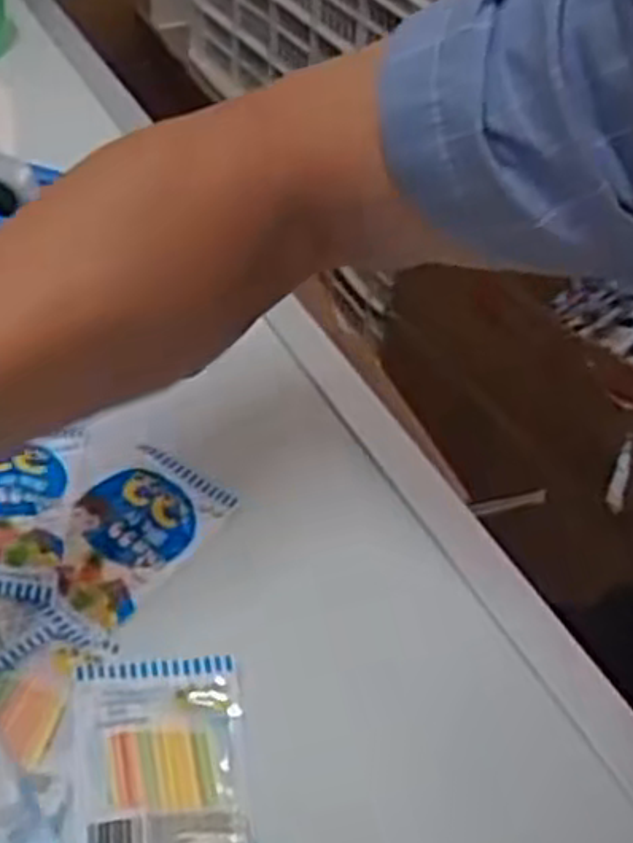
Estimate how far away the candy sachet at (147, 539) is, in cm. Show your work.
Opposite edges: (184, 465), (58, 601)
True size: about 8.3 cm
Size in pixels = sqrt((184 - 58)^2 + (601 - 465)^2) = 185 px
Focal length: about 1050 px
Distance from the camera = focal length * true size / size in pixels = 1050 * 8.3 / 185 = 47.1 cm
